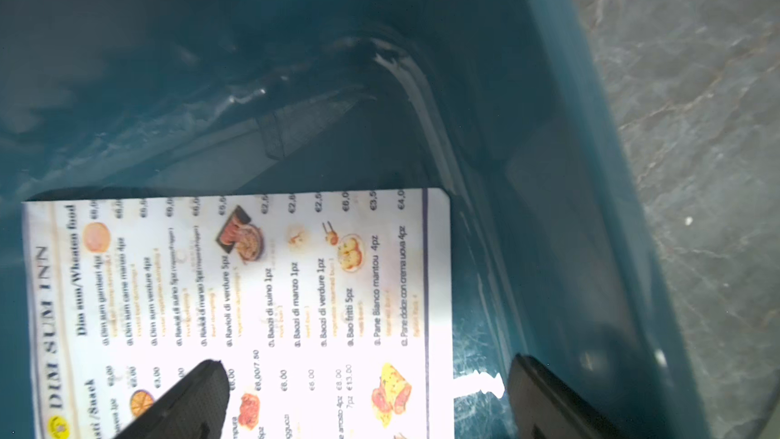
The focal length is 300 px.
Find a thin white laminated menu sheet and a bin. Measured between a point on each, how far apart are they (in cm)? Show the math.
Thin white laminated menu sheet: pixel (300, 286), depth ≈ 13.5 cm
Bin: pixel (318, 82), depth ≈ 12.7 cm
Difference across the image ≈ 8.2 cm
Depth difference = 13.5 - 12.7 = 0.8 cm
Straight-line distance = √(difference across the image² + depth difference²) = √(8.2² + 0.8²) = 8.2 cm
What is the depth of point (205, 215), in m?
0.136
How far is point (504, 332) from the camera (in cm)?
12.7
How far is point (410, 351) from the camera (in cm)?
13.2
